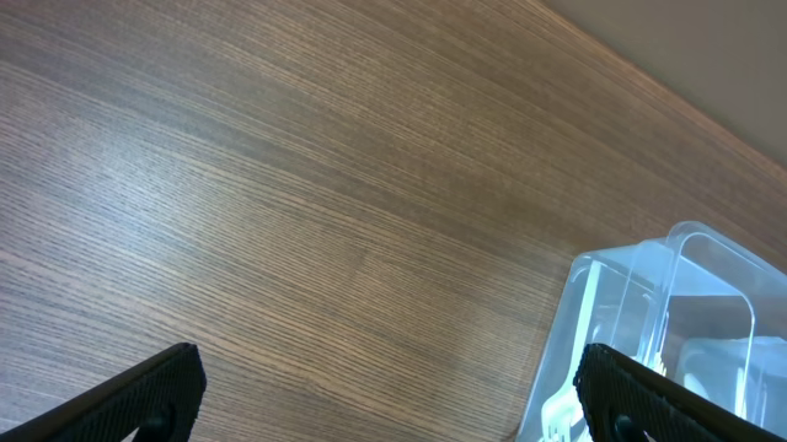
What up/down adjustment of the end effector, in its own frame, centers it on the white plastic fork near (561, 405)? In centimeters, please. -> 19.5 cm down
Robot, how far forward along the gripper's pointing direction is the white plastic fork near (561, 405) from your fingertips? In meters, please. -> 0.146 m
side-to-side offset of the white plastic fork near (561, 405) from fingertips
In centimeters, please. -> 13.2 cm to the right
